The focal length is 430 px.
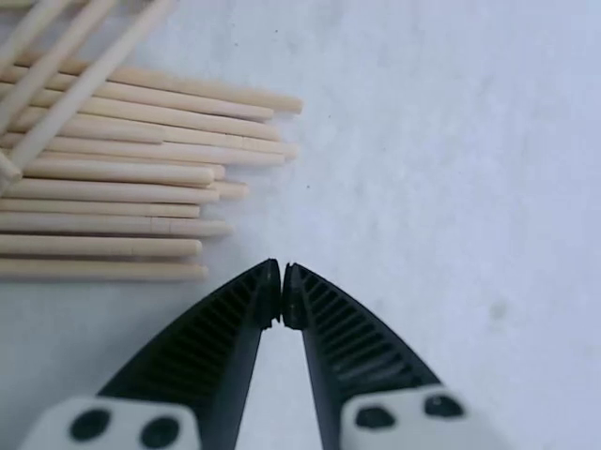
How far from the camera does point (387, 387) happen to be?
83 millimetres

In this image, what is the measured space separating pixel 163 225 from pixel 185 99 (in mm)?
43

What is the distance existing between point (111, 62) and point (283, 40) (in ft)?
0.211

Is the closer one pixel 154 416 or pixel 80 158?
pixel 154 416

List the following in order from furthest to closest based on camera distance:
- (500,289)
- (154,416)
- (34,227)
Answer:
(500,289) → (34,227) → (154,416)

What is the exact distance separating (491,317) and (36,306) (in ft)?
0.546

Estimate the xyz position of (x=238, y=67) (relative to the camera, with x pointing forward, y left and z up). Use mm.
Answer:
(158, 21, 56)

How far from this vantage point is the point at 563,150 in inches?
7.71

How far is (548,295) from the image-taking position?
7.28 inches

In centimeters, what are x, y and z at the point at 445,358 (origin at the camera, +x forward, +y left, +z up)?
(16.8, -5.9, -5.5)

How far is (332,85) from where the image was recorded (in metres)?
0.168

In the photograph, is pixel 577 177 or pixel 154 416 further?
pixel 577 177

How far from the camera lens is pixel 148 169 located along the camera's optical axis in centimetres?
13.5

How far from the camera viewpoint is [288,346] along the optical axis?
0.151 m

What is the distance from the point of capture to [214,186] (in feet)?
0.472

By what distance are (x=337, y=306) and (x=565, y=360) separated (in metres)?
0.135

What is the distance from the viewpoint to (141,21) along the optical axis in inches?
5.51

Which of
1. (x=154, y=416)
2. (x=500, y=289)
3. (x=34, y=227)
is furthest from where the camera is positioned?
(x=500, y=289)

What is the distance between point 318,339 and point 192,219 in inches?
2.56

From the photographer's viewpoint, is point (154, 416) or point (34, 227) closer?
point (154, 416)

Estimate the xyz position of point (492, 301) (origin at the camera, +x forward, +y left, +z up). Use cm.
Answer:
(17.7, -8.1, -3.4)

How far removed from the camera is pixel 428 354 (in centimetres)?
16.6

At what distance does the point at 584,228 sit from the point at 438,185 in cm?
7.7
